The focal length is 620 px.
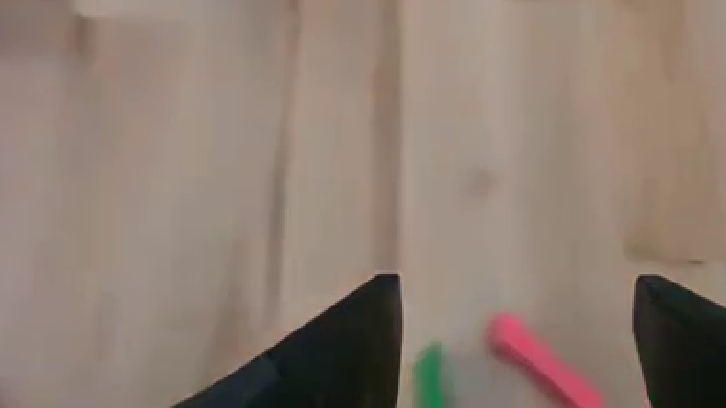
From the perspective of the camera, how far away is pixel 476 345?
0.720ft

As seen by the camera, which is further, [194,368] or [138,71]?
[138,71]

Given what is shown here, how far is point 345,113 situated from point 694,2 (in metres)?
0.174

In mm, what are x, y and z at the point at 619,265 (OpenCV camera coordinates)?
(99, 24, 228)

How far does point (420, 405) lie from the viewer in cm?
21.3

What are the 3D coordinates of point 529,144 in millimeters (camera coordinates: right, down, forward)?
(68, -24, 246)

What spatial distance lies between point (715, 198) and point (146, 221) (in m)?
0.221

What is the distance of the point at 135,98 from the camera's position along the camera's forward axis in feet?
0.826

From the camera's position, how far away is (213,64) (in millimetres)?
257

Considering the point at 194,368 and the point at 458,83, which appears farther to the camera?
the point at 458,83

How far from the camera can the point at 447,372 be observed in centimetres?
21.6

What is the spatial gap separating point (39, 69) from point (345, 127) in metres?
0.117

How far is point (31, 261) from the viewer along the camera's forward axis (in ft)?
0.757

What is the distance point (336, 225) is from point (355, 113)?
0.047 m

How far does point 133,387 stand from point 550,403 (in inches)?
5.51

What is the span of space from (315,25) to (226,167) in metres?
0.071

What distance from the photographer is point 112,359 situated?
219 mm

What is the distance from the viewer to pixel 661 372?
8.7 cm

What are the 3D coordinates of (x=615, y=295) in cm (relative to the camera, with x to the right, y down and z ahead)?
(9.6, 3.5, 22.4)

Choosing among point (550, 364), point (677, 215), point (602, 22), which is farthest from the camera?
point (602, 22)

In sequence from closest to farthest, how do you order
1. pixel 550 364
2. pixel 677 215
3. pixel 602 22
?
pixel 550 364 → pixel 677 215 → pixel 602 22

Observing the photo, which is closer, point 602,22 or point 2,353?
point 2,353

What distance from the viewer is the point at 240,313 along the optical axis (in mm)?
224
